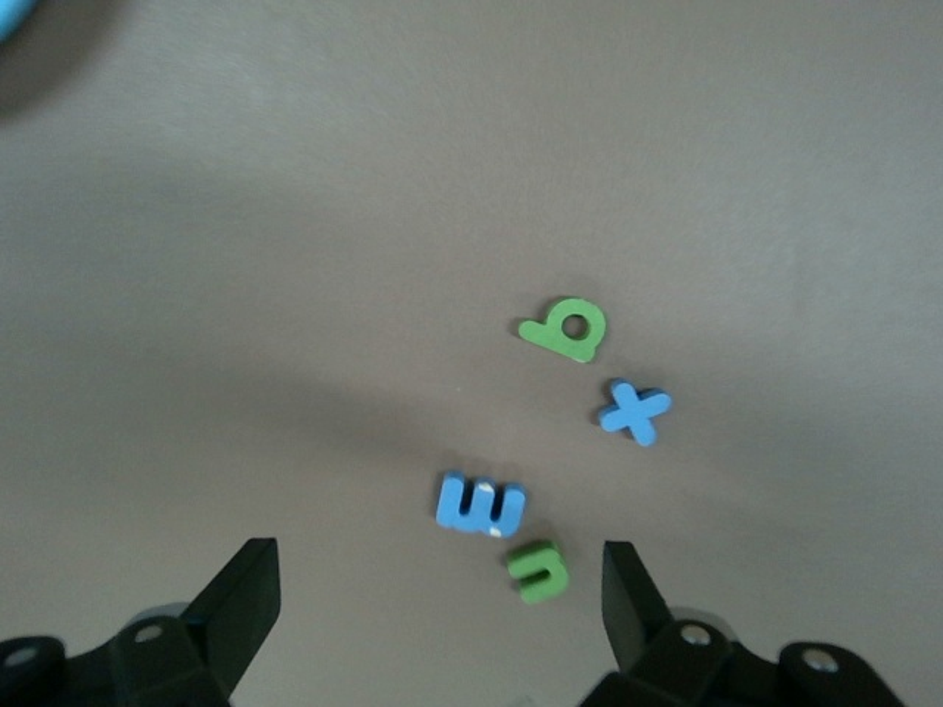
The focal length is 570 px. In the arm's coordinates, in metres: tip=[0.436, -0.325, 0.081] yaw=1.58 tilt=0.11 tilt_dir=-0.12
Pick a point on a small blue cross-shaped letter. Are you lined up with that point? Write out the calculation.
Small blue cross-shaped letter: at (634, 411)
Going straight down, the gripper lands at: (455, 462)
Error right in the image ≈ 0.075 m
Error up in the image ≈ 0.024 m
Image right, in the arm's axes = (cos(yaw), sin(yaw)) = (cos(1.58), sin(1.58)) = (-0.009, 1.000)
Image up, in the arm's axes = (-sin(yaw), cos(yaw)) = (-1.000, -0.009)
Move = error right × image right + error up × image up = 0.075 × (-0.009, 1.000) + 0.024 × (-1.000, -0.009) = (-0.025, 0.075) m
Goal = tip + move = (0.436, -0.325) + (-0.025, 0.075) = (0.411, -0.250) m
Length of the move = √((-0.025)² + 0.075²) = 0.079 m
Lined up (within 0.02 m)? 0.079 ≥ 0.02, so no
